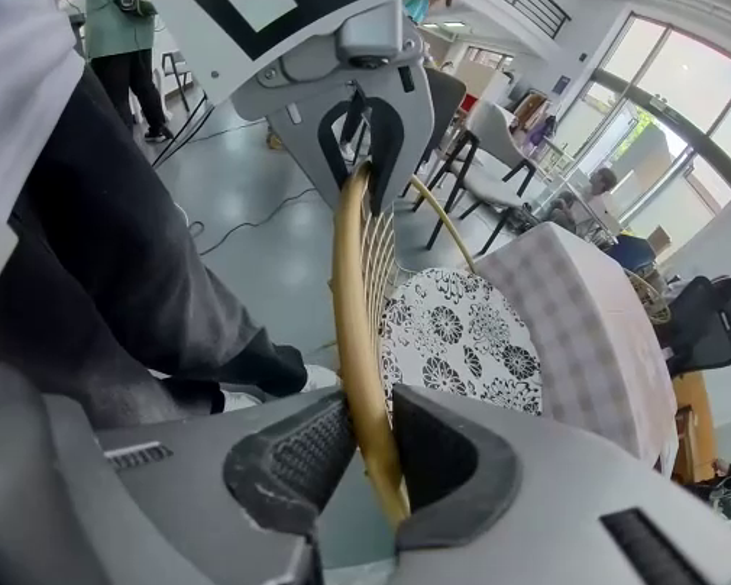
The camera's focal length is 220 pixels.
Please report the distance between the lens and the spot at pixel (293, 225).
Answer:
Around 102.2 centimetres
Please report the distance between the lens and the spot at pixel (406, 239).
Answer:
Around 121.2 centimetres
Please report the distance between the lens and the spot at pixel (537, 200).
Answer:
Around 241.1 centimetres
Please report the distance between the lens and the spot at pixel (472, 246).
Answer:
Around 137.9 centimetres
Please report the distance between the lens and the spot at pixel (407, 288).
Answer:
Around 40.5 centimetres
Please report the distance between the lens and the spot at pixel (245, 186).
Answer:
Around 104.2 centimetres
